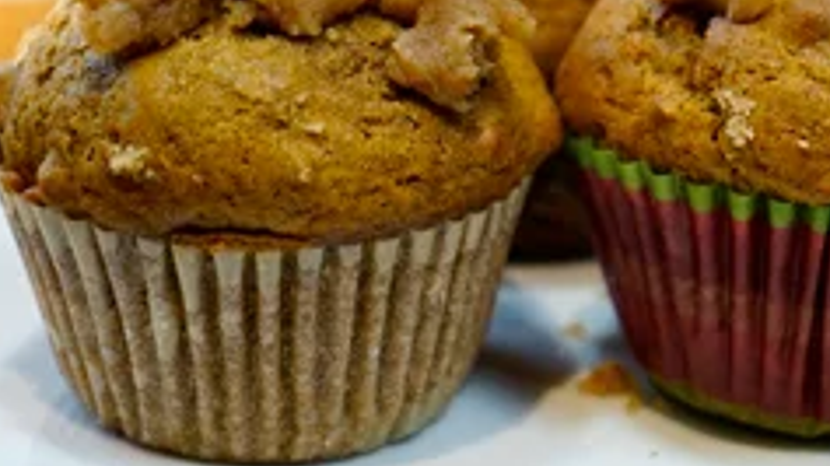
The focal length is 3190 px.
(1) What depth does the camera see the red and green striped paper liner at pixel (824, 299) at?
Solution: 40.0 centimeters
